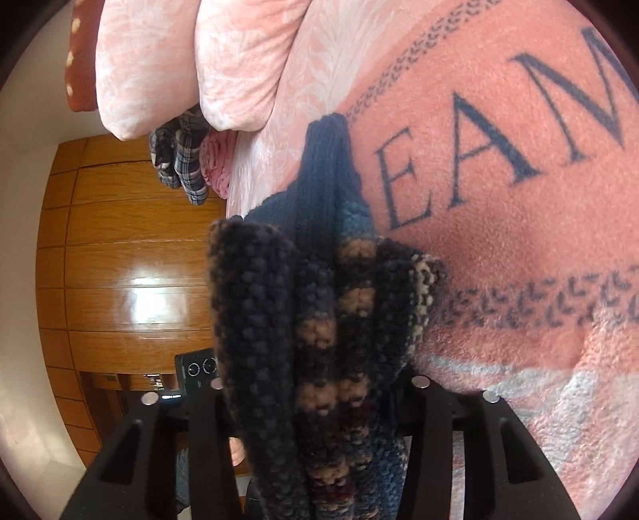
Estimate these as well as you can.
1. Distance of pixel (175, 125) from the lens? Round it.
I'd say 60 cm.
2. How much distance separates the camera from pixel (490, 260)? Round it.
I'd say 6 cm.
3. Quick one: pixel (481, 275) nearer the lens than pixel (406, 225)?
yep
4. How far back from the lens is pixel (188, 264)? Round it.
Roughly 183 cm from the viewpoint.
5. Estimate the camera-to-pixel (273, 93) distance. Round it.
It's about 29 cm away.
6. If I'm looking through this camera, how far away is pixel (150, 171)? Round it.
168 cm, roughly.
